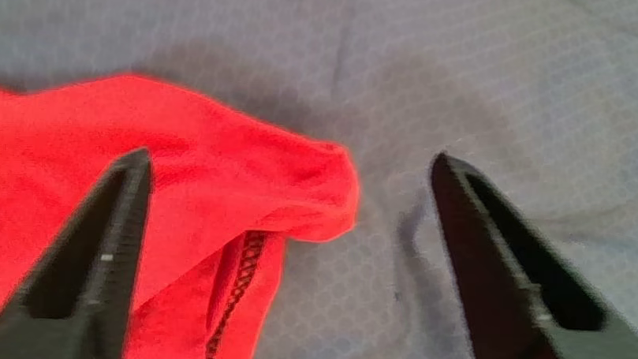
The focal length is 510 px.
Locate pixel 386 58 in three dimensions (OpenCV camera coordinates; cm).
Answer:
(2.8, -5.3, 22.6)

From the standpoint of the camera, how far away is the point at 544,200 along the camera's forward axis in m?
0.26

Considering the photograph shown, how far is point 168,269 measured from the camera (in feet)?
0.47

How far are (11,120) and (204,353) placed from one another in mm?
99

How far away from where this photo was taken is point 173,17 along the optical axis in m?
0.19

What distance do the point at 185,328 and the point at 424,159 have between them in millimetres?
124

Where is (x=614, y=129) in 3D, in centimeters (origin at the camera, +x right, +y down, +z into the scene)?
(15.5, -2.7, 29.1)

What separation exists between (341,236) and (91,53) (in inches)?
4.69

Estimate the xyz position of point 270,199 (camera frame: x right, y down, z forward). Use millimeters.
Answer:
(-17, 6, 165)

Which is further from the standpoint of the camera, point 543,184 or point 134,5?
point 543,184

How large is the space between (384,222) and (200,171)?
3.48 inches

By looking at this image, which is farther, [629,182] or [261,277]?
[629,182]

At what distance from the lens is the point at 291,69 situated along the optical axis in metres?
0.20

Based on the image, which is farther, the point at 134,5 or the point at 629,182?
the point at 629,182

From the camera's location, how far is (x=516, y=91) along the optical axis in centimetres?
26.2

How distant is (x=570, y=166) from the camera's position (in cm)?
27.0

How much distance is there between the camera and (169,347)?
6.56 inches

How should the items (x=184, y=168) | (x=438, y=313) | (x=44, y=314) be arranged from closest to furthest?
(x=44, y=314) → (x=184, y=168) → (x=438, y=313)

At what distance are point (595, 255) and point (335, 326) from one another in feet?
0.48

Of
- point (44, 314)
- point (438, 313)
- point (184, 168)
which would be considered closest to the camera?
point (44, 314)

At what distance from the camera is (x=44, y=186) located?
15.1 cm

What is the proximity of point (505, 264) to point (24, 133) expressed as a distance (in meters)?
0.14

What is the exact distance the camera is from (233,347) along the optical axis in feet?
0.59
